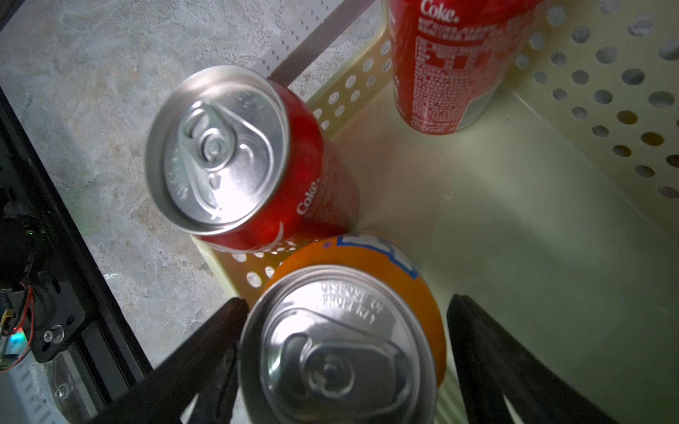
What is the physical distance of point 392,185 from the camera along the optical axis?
179mm

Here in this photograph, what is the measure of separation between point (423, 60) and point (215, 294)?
21.1 centimetres

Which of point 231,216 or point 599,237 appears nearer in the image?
point 231,216

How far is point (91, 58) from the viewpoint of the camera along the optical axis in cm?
26.8

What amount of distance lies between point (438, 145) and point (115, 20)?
37.6 cm

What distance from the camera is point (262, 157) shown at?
0.081m

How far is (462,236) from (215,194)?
0.152 meters

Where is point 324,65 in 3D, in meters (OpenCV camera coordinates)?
(-0.017, -0.117, 0.208)

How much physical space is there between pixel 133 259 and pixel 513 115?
0.333m

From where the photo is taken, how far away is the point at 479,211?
16.4 cm

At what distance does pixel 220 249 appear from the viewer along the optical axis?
9.1 cm

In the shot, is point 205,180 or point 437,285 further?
point 437,285

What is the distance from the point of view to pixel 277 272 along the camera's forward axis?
77 mm

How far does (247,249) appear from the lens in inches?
3.61

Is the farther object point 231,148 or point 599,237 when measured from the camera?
point 599,237

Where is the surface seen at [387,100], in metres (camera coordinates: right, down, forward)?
(0.035, -0.080, 0.189)

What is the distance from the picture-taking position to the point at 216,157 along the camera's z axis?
0.082 metres
